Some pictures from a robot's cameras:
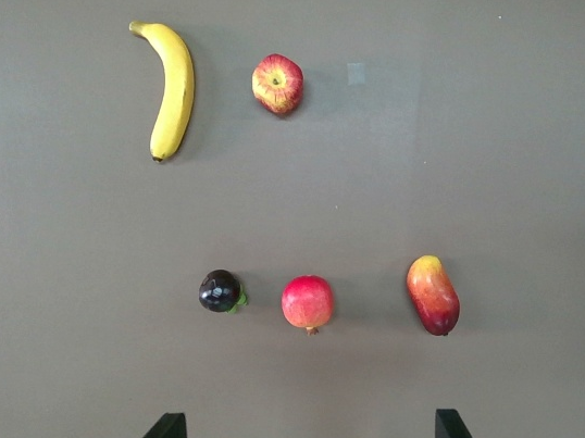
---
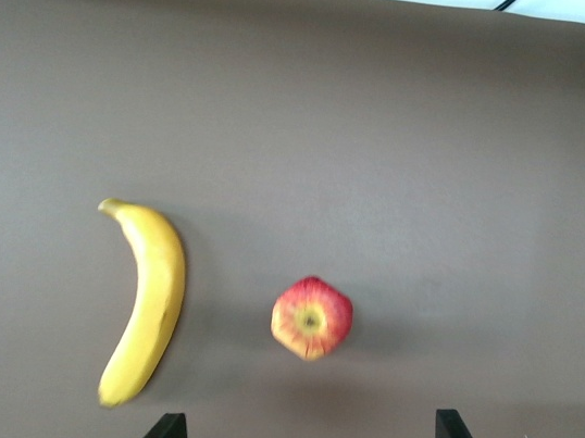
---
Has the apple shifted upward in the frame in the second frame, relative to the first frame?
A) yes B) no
B) no

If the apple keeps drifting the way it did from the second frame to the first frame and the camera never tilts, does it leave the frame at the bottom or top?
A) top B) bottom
A) top

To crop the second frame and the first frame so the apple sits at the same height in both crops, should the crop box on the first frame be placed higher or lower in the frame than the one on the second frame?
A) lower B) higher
B) higher

